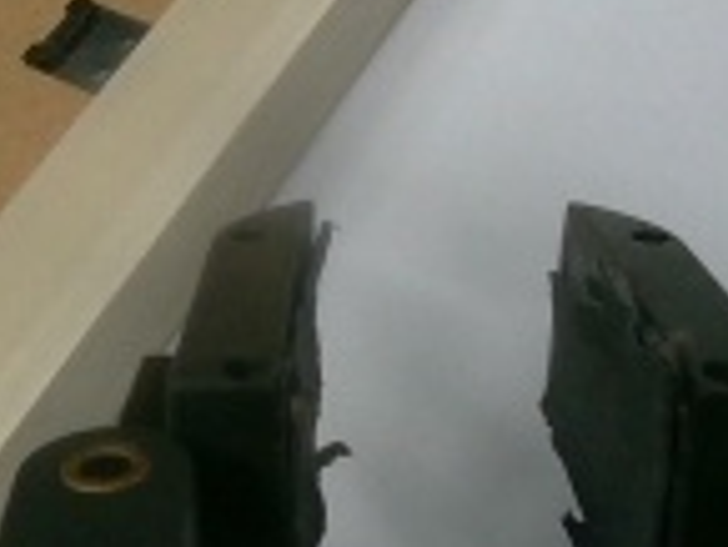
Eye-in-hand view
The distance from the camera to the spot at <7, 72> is 162 mm.
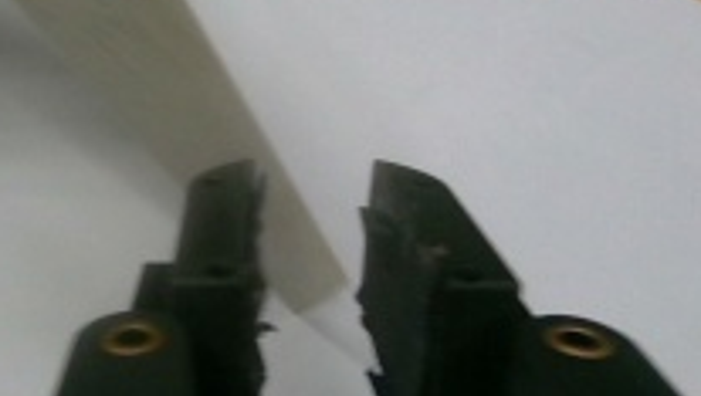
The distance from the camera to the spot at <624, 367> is 71 mm.
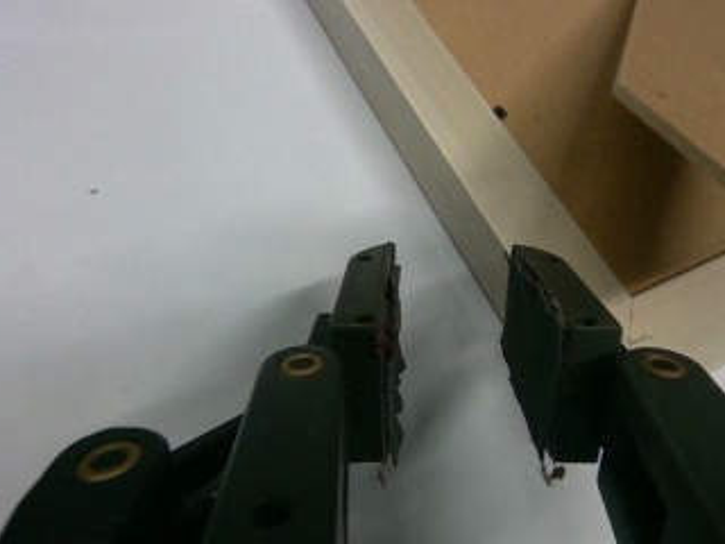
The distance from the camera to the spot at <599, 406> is 73 mm.
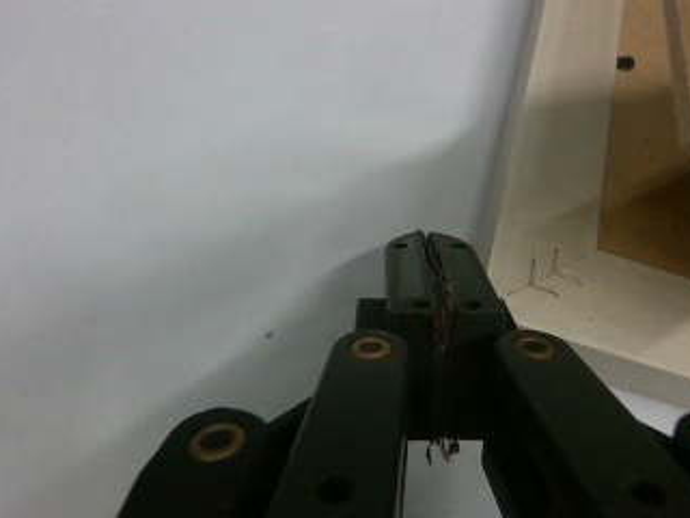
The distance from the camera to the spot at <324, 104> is 136 mm.
